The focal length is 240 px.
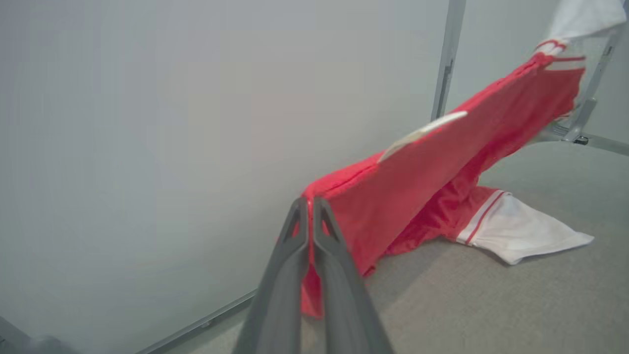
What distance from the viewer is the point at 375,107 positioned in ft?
1.66

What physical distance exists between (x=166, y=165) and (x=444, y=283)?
1.211 feet

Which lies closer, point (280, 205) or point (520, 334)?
point (520, 334)

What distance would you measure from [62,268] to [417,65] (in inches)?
27.30

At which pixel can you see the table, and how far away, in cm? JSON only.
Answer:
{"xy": [494, 315], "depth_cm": 23.8}

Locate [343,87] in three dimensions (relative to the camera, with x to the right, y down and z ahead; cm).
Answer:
(5.2, -15.9, 43.2)

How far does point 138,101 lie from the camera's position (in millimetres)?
263

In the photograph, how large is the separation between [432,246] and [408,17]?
407 millimetres

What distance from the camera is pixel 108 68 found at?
23.3 cm

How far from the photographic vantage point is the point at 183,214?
14.44 inches

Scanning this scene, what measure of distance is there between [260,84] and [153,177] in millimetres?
189

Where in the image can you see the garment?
[443, 162]

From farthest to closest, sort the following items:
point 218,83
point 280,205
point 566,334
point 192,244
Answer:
point 280,205, point 192,244, point 218,83, point 566,334

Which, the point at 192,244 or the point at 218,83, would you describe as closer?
the point at 218,83

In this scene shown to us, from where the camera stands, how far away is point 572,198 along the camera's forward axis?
14.96 inches

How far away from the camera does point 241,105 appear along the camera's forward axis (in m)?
0.34

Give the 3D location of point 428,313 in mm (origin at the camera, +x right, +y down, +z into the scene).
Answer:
(116, 140, 251)

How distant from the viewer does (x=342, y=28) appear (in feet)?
1.23

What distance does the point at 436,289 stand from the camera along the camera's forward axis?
27.3cm
